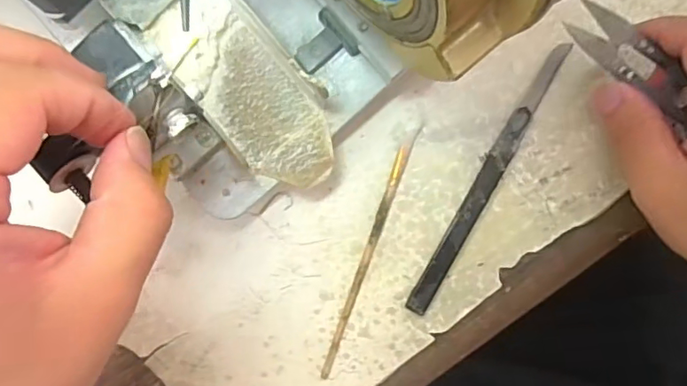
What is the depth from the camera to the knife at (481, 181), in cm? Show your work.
Opposite edges: (563, 42), (411, 312)
True span across the line of sight ≈ 17.3 cm
Span in pixels = √((563 − 411)² + (312 − 42)²) = 310 px
Focal length ≈ 540 px
Distance = focal length × true span ÷ span in pixels = 540 × 17.3 ÷ 310 = 30.1 cm
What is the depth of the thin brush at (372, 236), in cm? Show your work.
Opposite edges: (415, 127), (320, 378)
True span across the line of sight ≈ 15.3 cm
Span in pixels = √((415 − 320)² + (378 − 127)²) = 268 px
Distance = focal length × true span ÷ span in pixels = 540 × 15.3 ÷ 268 = 30.8 cm
